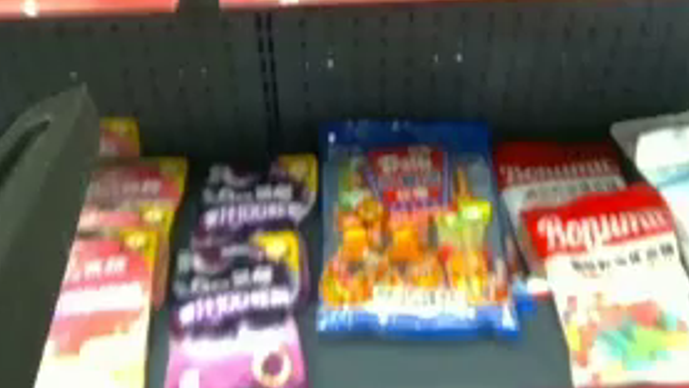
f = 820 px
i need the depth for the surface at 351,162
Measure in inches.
around 29.4 in
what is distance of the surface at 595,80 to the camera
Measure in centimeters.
around 78.1 cm
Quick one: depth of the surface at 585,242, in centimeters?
around 66.9 cm
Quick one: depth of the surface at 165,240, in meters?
around 0.711 m
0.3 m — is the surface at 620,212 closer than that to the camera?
no
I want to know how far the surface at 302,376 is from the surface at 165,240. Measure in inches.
around 7.1 in
